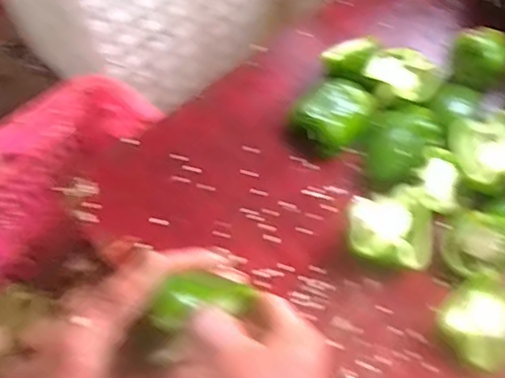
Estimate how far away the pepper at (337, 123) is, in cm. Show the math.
Endpoints: (360, 86), (306, 147)
Physical span ~ 9.3 cm
Span in pixels = sqrt((360 - 306)**2 + (147 - 86)**2) = 81 px
Focal length ~ 560 px
Distance from the camera = focal length * physical span / span in pixels = 560 * 9.3 / 81 = 64.3 cm
